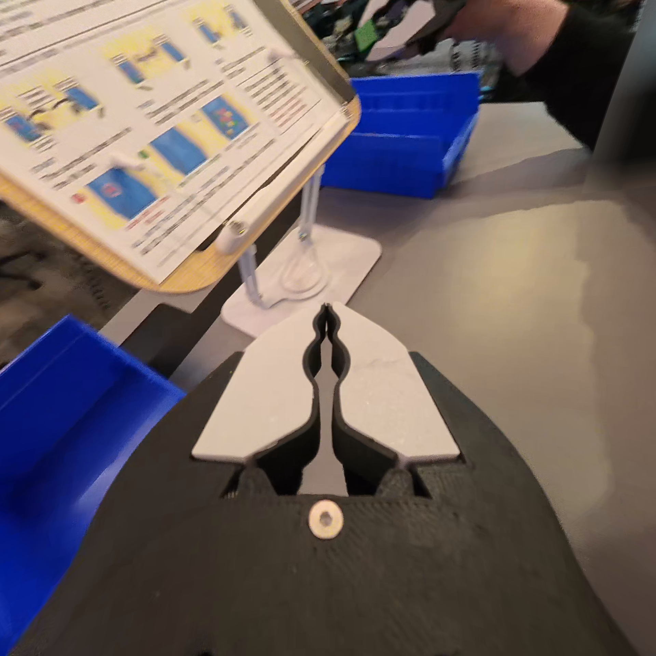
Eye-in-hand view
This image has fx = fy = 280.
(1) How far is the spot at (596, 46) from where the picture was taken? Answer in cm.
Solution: 34.5 centimeters
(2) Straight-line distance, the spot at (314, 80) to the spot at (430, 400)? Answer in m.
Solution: 0.368 meters
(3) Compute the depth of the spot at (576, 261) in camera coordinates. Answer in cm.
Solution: 34.4 centimeters
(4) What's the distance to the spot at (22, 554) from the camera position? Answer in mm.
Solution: 265 millimeters
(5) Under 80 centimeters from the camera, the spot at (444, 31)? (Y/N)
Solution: Y
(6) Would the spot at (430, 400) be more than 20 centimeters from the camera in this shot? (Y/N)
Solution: N
